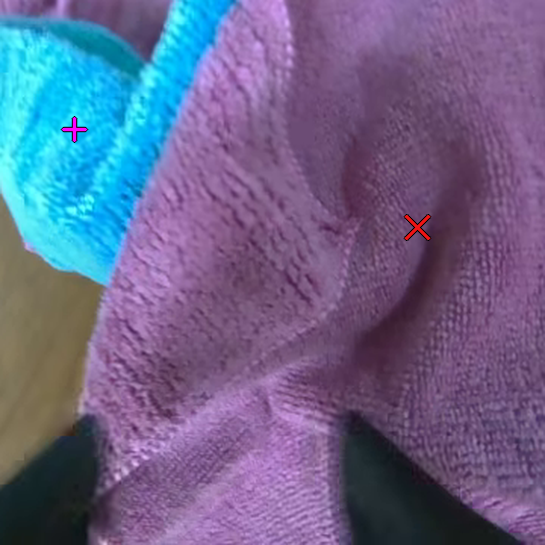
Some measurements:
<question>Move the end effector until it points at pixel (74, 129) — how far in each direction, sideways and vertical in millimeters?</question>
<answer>left: 39; up: 50</answer>
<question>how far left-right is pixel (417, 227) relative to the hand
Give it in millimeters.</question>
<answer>right: 47</answer>
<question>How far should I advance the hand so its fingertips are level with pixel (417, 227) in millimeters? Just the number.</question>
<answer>36</answer>
